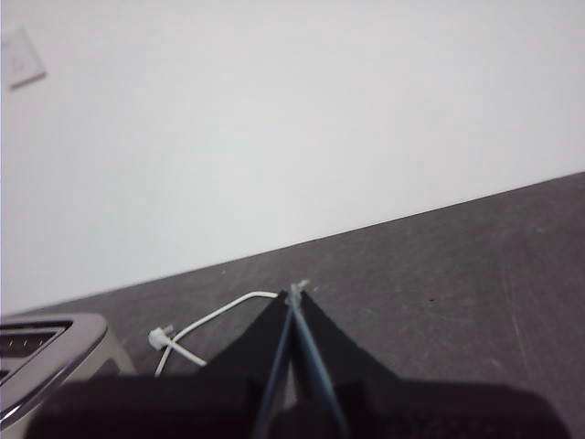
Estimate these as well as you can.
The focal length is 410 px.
[request] I want the one farther from the camera, the surface at (65, 145) or the surface at (430, 332).
[reply] the surface at (65, 145)
[request] I'd like the distance from the camera to the surface at (357, 326). Roughly is fine. Write numbers in words.
[reply] fifty-six centimetres
[request] From this vantage point, how far off is the surface at (526, 199)? Roughly is fine. Write numbers in words.
[reply] seventy-four centimetres
